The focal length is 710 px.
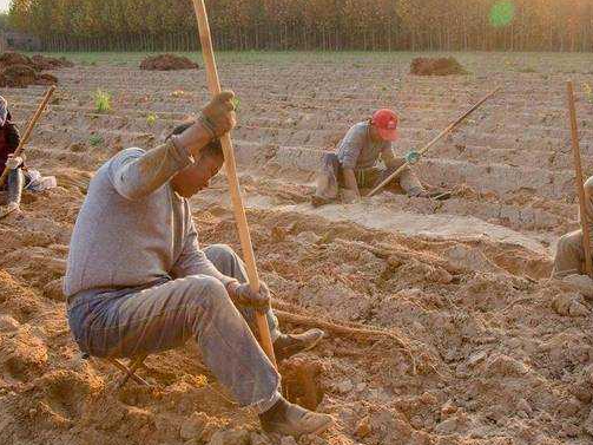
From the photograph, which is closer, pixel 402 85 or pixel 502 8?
pixel 402 85

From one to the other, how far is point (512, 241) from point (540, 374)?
8.21 ft

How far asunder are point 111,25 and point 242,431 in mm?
47772

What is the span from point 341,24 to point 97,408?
3529 cm

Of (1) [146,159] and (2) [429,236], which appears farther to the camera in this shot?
(2) [429,236]

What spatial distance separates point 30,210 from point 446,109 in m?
6.97

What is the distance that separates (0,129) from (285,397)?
4722 millimetres

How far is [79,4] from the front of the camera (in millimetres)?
49374

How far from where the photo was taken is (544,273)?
5.19 metres

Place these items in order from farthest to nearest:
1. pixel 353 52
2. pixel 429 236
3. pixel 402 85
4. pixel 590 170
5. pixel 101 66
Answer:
1. pixel 353 52
2. pixel 101 66
3. pixel 402 85
4. pixel 590 170
5. pixel 429 236

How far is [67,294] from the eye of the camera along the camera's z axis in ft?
10.4

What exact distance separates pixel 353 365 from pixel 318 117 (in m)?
7.91

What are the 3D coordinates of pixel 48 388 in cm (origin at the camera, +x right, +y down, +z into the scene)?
(-115, 77, 343)

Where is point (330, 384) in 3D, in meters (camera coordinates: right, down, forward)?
(0.17, 0.80, 3.53)

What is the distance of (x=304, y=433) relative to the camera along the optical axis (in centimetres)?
293

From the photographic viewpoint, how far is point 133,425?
316 centimetres

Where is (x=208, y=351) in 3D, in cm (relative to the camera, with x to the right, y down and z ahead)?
(-35, 52, 290)

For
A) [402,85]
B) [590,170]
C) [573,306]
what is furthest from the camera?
[402,85]

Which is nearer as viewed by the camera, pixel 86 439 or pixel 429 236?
pixel 86 439

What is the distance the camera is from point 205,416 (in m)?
3.15

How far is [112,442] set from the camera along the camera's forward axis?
310 centimetres

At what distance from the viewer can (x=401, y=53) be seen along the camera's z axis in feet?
100

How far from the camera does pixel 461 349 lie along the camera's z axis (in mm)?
3887
